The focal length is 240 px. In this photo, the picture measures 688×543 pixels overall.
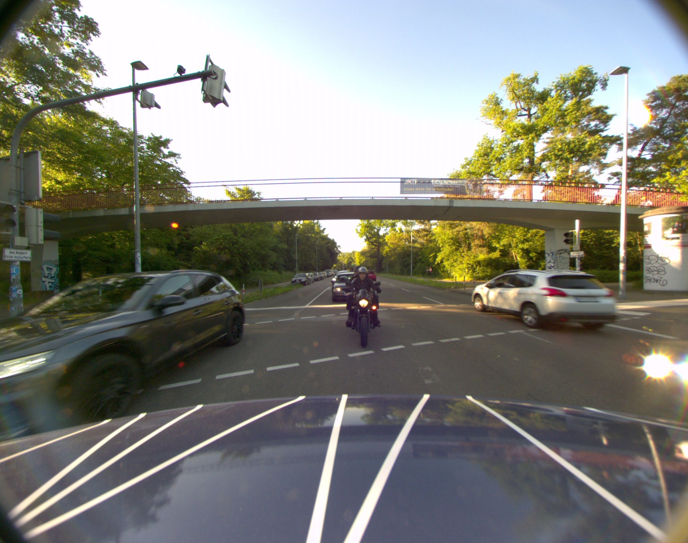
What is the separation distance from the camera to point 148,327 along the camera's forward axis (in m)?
3.12

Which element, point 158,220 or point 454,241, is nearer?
point 158,220

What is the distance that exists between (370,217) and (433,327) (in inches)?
414

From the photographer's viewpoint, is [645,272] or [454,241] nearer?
[645,272]

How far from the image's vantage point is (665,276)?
11.3 metres

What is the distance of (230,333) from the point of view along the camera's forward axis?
517 cm

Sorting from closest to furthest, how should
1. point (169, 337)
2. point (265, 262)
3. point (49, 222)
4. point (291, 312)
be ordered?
1. point (169, 337)
2. point (49, 222)
3. point (291, 312)
4. point (265, 262)

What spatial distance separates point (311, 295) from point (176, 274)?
1101 inches

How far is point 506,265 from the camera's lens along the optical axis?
1005 inches

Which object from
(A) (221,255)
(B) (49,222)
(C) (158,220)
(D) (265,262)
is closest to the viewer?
(B) (49,222)

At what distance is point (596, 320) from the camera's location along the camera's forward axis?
183 inches

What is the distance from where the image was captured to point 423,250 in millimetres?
41975

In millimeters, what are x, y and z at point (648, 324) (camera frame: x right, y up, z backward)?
(5422, -899, -4326)

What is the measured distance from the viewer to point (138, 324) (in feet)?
9.90

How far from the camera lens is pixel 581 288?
521 cm

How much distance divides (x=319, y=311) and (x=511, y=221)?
14.1m

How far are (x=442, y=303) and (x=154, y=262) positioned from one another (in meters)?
22.4

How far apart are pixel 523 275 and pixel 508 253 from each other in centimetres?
480

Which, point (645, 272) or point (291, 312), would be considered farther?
point (645, 272)

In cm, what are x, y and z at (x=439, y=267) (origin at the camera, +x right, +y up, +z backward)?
(1301, 91, -3330)

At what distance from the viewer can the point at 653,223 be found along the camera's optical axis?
458 inches

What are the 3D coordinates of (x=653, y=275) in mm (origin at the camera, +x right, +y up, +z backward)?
(14814, -70, -11604)

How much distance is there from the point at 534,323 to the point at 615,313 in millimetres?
1706
